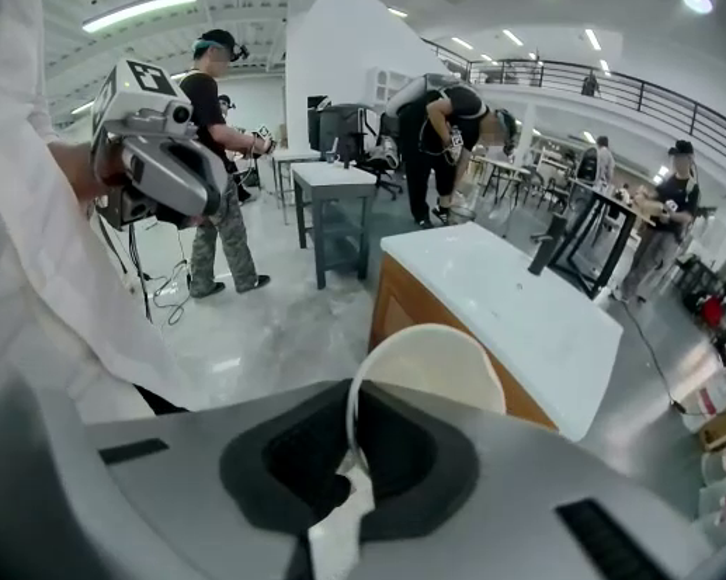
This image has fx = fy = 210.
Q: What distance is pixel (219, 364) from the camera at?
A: 1014 millimeters.
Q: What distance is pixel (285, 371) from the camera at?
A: 1041 millimeters.
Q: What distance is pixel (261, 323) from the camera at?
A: 1252 millimeters.
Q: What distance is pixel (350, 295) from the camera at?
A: 1486 millimeters.
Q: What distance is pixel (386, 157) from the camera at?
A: 2268 millimeters.
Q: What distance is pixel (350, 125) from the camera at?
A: 2148 millimeters.
